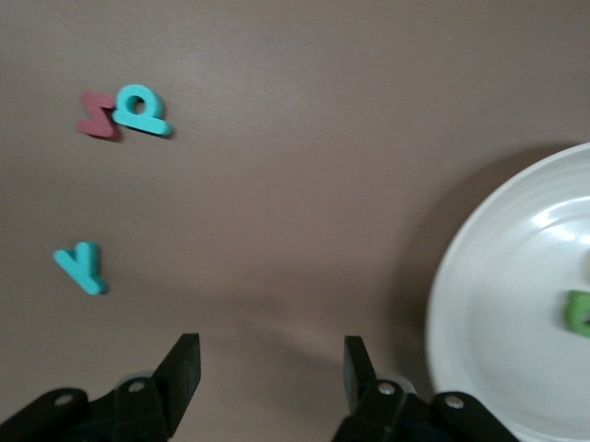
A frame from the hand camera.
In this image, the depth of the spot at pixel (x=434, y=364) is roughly 19.1 cm.
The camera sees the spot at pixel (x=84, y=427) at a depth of 10.2 cm.
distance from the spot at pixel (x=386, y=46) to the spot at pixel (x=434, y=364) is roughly 17.7 cm
